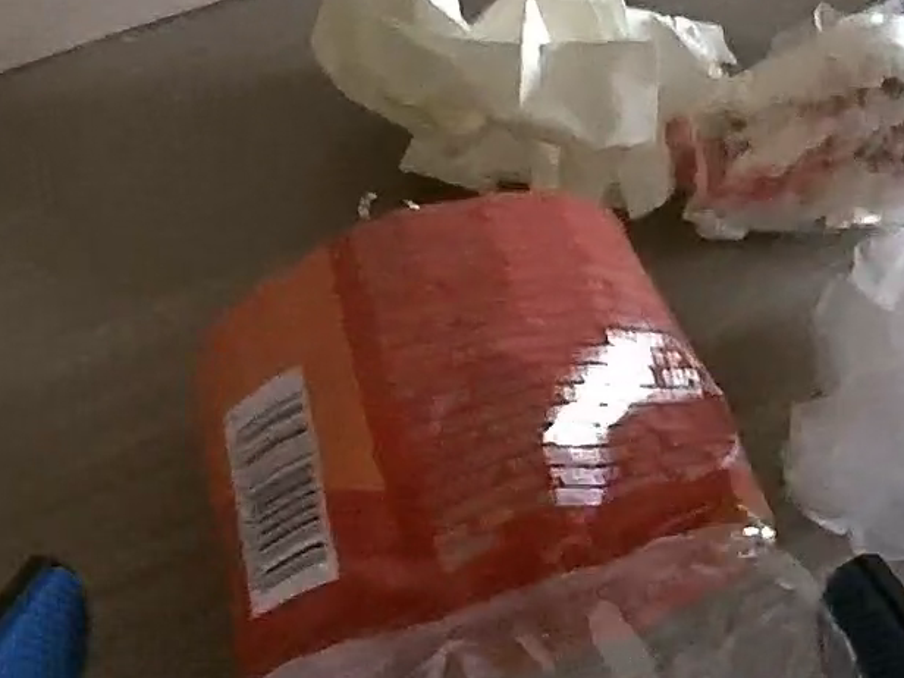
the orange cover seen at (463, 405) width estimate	7 centimeters.
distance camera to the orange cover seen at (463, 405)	11 centimeters.
